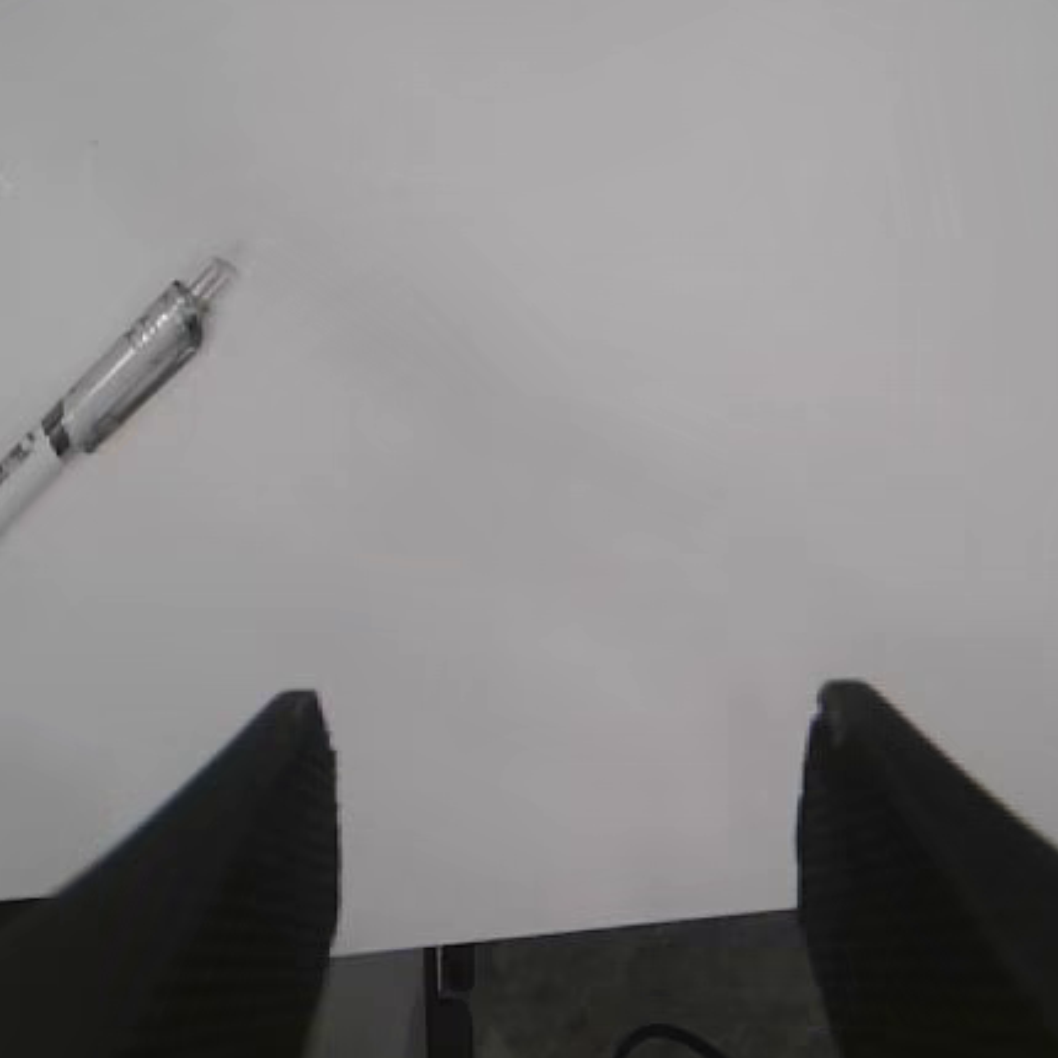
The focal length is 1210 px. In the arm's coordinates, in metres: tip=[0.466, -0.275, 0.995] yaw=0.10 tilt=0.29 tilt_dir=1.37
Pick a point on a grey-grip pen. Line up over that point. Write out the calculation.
Grey-grip pen: at (11, 488)
Spot straight below the gripper: (480, 445)
Gap right in the image ~ -0.118 m
Gap up in the image ~ -0.008 m
Image right, in the arm's axes = (cos(yaw), sin(yaw)) = (cos(0.10), sin(0.10)) = (0.995, 0.100)
Image up, in the arm's axes = (-sin(yaw), cos(yaw)) = (-0.100, 0.995)
Move = gap right * image right + gap up * image up = -0.118 * (0.995, 0.100) + (-0.008) * (-0.100, 0.995) = (-0.117, -0.020) m
Target = tip + move = (0.466, -0.275) + (-0.117, -0.020) = (0.349, -0.295) m
Length of the move = sqrt((-0.117)**2 + (-0.020)**2) = 0.119 m
Lined up to begin with (within 0.02 m)? 0.119 >= 0.02, so no
